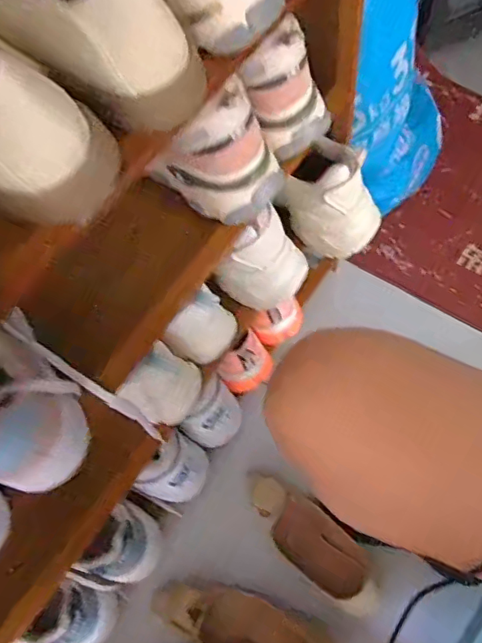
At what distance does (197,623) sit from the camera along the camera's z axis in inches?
24.87

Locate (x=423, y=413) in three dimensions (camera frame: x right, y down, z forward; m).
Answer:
(0.134, 0.069, 0.346)

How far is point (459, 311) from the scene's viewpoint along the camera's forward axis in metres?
0.816

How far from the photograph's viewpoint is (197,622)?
63.2 cm

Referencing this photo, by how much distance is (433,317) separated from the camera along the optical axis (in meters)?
0.819

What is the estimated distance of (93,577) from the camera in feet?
2.037

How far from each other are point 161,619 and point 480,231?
79.4 centimetres

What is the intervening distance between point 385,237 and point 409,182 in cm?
10.0

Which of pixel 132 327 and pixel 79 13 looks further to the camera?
pixel 132 327

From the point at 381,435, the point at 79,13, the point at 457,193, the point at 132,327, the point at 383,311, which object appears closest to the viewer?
the point at 79,13

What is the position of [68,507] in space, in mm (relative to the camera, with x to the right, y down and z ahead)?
(-190, 215, 593)

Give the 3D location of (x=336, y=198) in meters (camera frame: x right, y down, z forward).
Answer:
(0.118, -0.142, 0.610)

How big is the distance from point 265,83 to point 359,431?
31.9cm

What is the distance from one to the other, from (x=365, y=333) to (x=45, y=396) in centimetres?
23.6

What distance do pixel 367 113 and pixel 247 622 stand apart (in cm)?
67.2

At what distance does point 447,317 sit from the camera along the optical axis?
2.675 feet

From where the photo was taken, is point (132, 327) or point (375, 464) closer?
point (375, 464)

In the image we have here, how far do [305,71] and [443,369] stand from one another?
1.016 ft

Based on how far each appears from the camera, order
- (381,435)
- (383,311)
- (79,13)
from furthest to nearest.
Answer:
(383,311)
(381,435)
(79,13)

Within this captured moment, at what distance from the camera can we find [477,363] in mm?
784

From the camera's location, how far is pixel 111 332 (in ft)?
1.727

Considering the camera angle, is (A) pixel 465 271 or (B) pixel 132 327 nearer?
(B) pixel 132 327

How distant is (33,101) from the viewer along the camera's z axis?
280 mm
